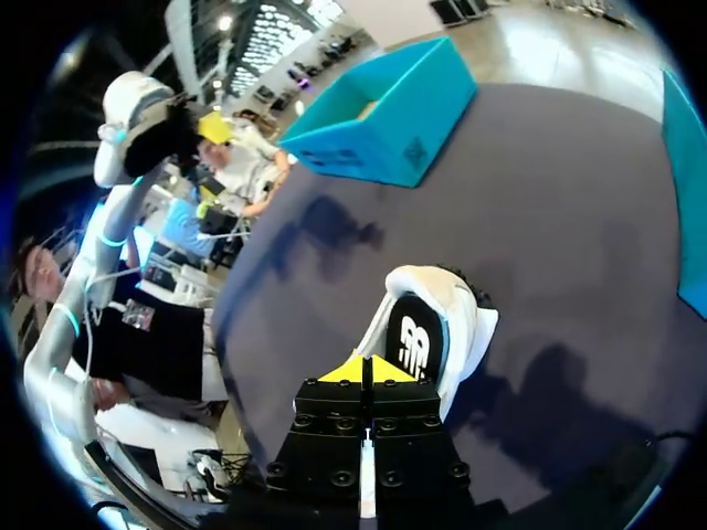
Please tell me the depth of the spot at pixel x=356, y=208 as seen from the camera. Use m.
0.414 m.
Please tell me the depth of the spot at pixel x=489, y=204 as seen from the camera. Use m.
0.255 m.
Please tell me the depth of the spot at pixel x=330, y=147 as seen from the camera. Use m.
0.359 m.
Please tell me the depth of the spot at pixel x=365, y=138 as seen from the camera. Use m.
0.275 m.
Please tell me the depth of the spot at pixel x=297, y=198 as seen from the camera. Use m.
0.599 m.
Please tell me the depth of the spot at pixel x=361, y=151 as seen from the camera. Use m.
0.318 m.
